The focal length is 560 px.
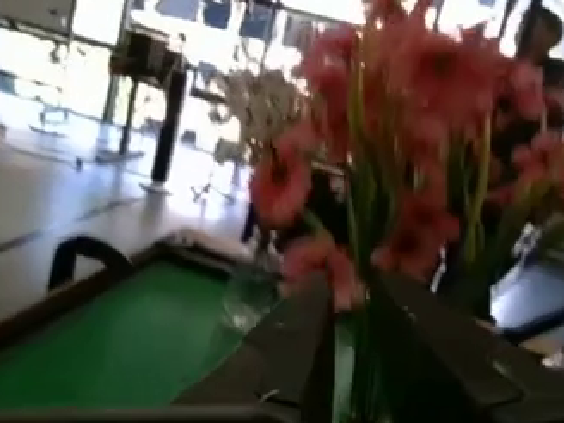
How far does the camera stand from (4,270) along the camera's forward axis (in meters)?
2.555

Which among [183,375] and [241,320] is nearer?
[183,375]

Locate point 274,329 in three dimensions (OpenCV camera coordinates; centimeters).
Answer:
(-0.1, 1.6, 7.8)

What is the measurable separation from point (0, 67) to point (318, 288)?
5.854m

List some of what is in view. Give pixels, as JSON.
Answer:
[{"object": "pink flowers", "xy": [437, 110]}]

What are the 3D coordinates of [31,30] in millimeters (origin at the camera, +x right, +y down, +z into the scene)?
(-2249, -1634, 5040)

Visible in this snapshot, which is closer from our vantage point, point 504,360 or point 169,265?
point 504,360

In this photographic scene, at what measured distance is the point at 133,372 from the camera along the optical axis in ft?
1.893

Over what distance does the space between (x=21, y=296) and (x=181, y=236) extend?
5.674ft

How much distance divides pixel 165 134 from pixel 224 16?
1.330m

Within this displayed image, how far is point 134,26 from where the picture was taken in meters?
4.671

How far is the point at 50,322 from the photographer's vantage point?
626 millimetres

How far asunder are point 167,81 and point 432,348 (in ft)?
15.471

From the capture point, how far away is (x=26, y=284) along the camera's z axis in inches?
97.74

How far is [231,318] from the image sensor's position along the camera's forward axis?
736mm

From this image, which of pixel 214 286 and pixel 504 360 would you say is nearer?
pixel 504 360

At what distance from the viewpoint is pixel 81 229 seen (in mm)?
3228

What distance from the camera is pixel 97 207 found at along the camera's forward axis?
3670 millimetres
